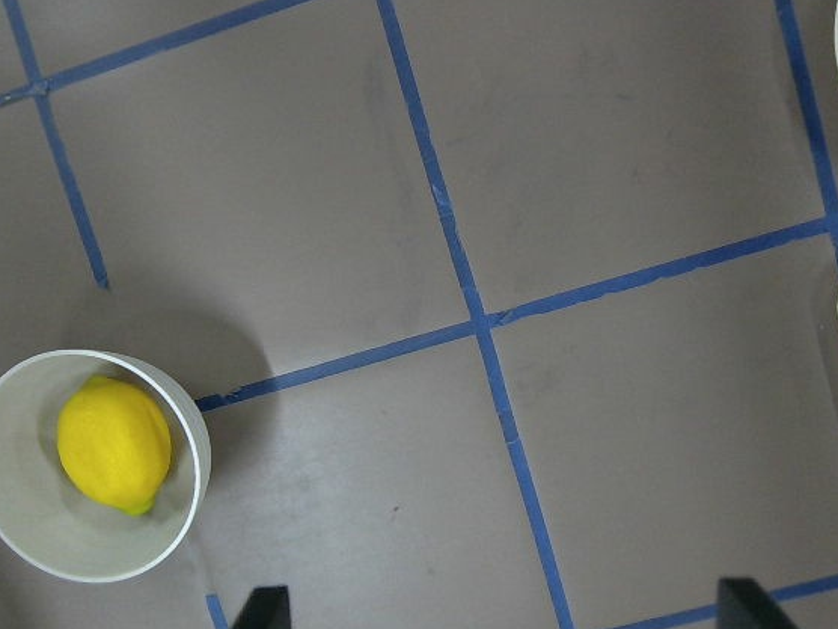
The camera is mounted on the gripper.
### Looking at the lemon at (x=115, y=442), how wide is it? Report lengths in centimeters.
7.8 centimeters

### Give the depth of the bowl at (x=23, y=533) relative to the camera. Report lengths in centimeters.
The bowl at (x=23, y=533) sits about 45.2 centimeters away.

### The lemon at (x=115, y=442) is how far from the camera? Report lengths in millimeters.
440 millimeters from the camera.

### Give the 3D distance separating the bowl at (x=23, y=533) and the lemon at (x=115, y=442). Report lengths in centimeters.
About 9.0 centimeters, straight-line.

